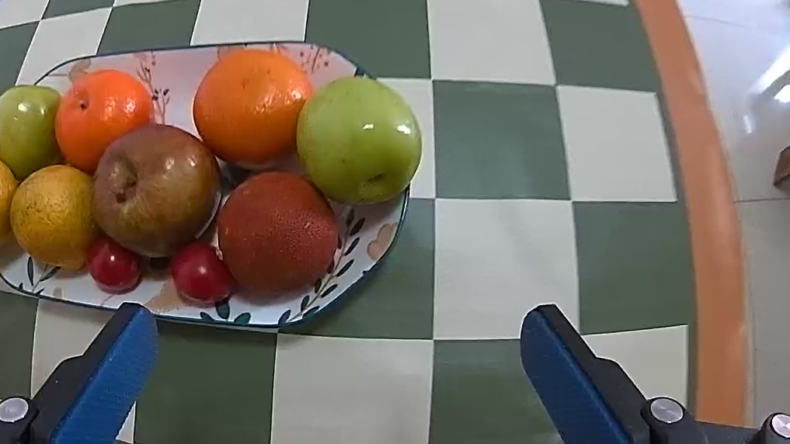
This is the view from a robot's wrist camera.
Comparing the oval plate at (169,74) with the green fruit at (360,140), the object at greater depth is the oval plate.
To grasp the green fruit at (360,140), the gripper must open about 5.5 cm.
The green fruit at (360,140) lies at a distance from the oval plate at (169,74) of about 14.8 cm.
